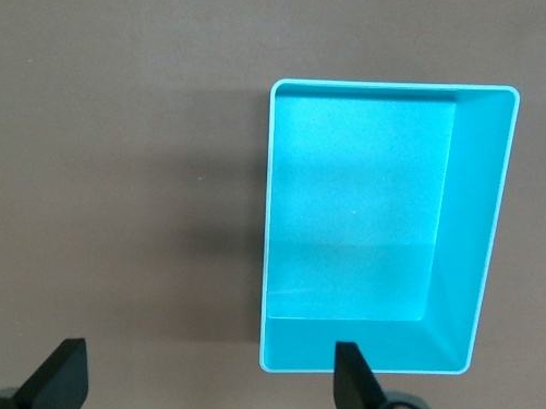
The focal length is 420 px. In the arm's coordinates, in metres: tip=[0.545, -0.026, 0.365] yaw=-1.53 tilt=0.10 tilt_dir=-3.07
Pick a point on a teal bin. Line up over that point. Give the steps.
Teal bin: pixel (468, 263)
Going straight down, the gripper lands at: (229, 182)
Offset right in the image ≈ 0.270 m
Offset up in the image ≈ -0.084 m
Image right, in the arm's axes = (cos(yaw), sin(yaw)) = (cos(-1.53), sin(-1.53)) = (0.041, -0.999)
Image up, in the arm's axes = (-sin(yaw), cos(yaw)) = (0.999, 0.041)
Move = offset right × image right + offset up × image up = 0.270 × (0.041, -0.999) + (-0.084) × (0.999, 0.041) = (-0.073, -0.273) m
Target = tip + move = (0.545, -0.026) + (-0.073, -0.273) = (0.472, -0.299) m
Length of the move = √((-0.073)² + (-0.273)²) = 0.283 m
Lined up before the move (within 0.02 m)? 0.283 ≥ 0.02, so no
